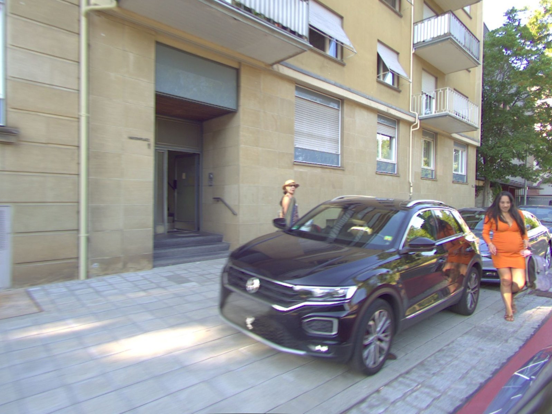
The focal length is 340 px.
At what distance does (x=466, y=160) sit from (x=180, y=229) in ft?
57.0

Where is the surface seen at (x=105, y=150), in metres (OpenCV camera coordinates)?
(-3.03, -0.96, 5.86)

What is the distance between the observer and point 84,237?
219 inches

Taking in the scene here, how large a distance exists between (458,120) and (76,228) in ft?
49.7

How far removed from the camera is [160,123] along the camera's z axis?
8226 millimetres

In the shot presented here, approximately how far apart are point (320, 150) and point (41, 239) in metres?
7.64

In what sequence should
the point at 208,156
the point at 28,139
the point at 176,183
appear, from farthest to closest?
the point at 176,183
the point at 208,156
the point at 28,139

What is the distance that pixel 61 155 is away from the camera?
5.33 m

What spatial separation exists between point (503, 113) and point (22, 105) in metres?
24.2

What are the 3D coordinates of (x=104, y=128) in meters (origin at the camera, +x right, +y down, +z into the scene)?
(-3.02, -1.33, 5.80)

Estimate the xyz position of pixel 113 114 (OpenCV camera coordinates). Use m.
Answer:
(-2.91, -1.59, 5.90)

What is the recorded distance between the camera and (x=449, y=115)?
14.2 meters

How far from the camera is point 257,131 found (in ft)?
27.7

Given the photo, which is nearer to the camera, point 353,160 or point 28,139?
point 28,139

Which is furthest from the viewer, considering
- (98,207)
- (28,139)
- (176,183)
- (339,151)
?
(339,151)

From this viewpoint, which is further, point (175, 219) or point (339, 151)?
point (339, 151)

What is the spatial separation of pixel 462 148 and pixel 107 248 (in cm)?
1939

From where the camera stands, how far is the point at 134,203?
6.25 metres

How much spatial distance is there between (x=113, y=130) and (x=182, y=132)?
2868mm

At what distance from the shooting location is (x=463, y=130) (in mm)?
18375

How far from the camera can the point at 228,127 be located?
834cm

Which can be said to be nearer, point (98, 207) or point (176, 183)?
point (98, 207)

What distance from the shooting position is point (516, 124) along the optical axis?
858 inches
